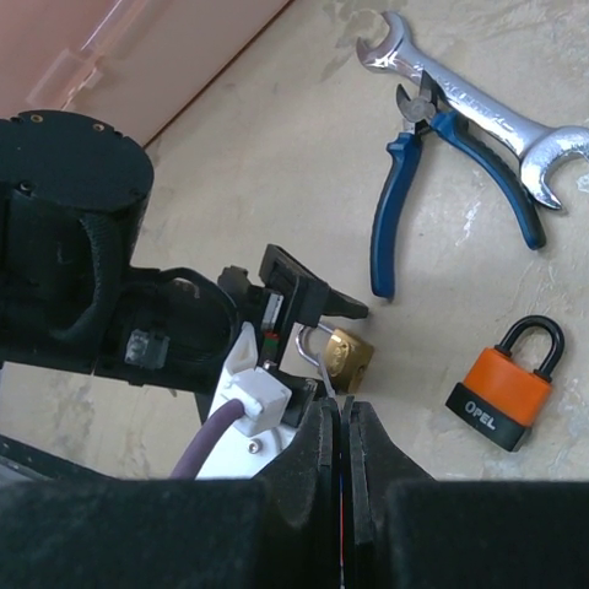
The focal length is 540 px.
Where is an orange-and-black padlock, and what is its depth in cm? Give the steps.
Position in the image: (498, 399)
Endpoints: (482, 352), (546, 397)
Size in pixels = √((546 - 482)² + (397 - 352)²) = 78 px
Real size ≈ 4.1 cm
Depth = focal length · real size / size in pixels = 540 · 4.1 / 78 = 28.4 cm
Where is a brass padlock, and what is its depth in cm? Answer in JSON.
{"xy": [346, 355], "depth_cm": 36.0}
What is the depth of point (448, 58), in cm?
36.6
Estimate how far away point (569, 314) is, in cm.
29.4
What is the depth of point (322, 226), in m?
0.412
